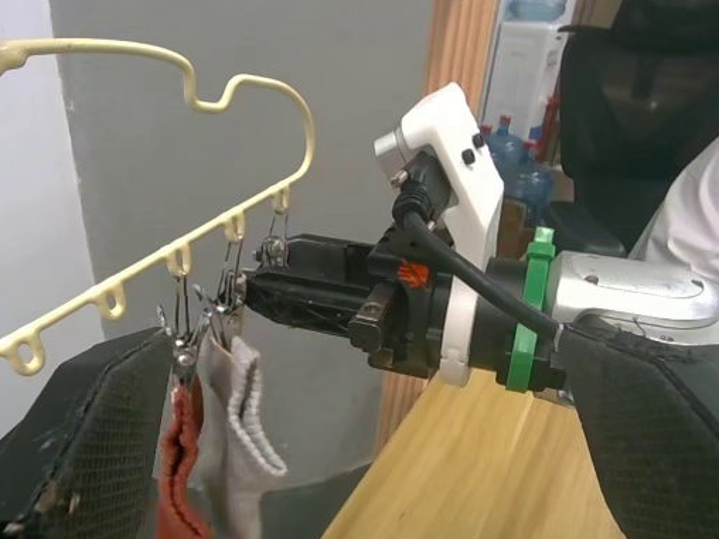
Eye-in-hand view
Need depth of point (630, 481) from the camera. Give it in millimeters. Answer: 82 mm from the camera.
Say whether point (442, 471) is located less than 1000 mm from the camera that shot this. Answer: Yes.
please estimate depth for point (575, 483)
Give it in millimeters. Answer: Maybe 460 mm.
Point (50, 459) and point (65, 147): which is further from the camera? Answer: It's point (65, 147).
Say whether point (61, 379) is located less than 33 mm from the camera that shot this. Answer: No.
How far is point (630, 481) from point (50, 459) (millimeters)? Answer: Somewhere around 78 mm.
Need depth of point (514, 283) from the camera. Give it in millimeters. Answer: Estimated at 224 mm.
